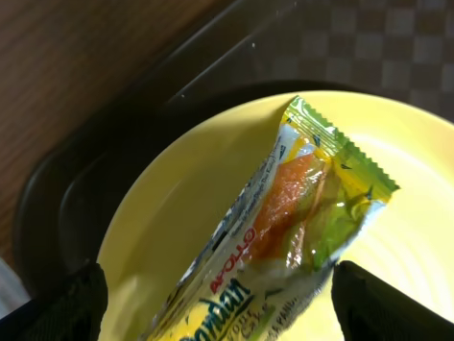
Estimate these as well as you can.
> You're looking through the wrist camera. How would you move to aim straight at the black tray at (385, 44)? Tell me briefly.
Just 0.077 m to the right and 0.061 m up.
> How far should the end effector advance along its axis to be level with the black tray at (385, 44)? Tell me briefly.
The black tray at (385, 44) is 0.081 m ahead.
> How much more forward travel do the fingers need to be level with the plate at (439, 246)? Tell me briefly.
0.029 m from the fingertips.
> From the jaws, how far left or right is the plate? Tell me briefly.
0.092 m to the right, more or less.
